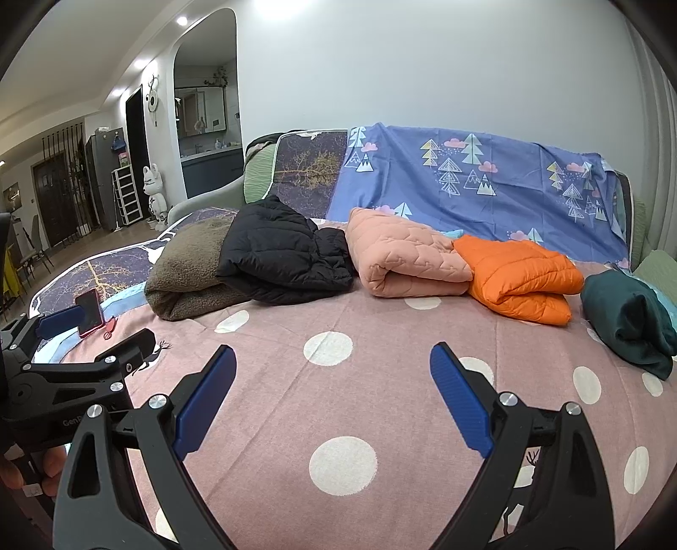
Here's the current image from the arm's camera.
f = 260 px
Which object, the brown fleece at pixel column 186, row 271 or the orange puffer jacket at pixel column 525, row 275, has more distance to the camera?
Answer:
the brown fleece
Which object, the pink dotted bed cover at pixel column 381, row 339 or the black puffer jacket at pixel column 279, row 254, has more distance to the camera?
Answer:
the black puffer jacket
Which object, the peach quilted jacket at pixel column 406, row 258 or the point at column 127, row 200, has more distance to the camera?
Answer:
the point at column 127, row 200
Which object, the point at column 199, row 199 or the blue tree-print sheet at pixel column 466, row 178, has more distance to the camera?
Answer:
the point at column 199, row 199
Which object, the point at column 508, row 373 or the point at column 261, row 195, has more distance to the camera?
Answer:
the point at column 261, row 195
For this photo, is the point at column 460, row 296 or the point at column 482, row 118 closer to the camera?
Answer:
the point at column 460, row 296
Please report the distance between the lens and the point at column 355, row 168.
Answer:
1.050 m
